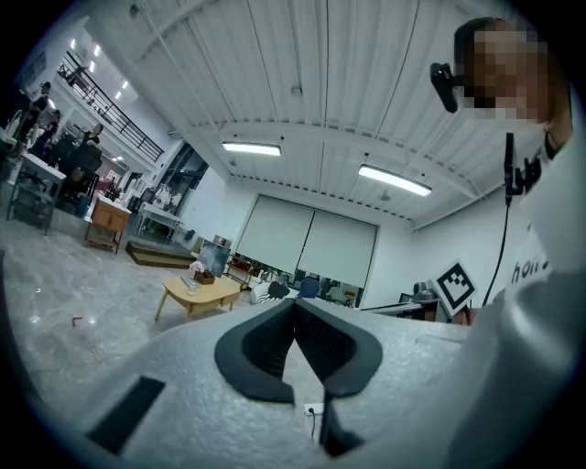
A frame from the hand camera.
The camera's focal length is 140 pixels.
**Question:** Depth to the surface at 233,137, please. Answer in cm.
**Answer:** 240.6 cm

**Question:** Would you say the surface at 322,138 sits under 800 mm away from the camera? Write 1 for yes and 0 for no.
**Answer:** 0

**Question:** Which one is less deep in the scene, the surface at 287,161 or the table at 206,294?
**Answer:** The table at 206,294

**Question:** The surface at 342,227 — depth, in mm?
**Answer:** 3584 mm

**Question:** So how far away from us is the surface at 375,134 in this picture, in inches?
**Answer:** 58.4 in

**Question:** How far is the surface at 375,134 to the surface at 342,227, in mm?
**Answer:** 2452 mm

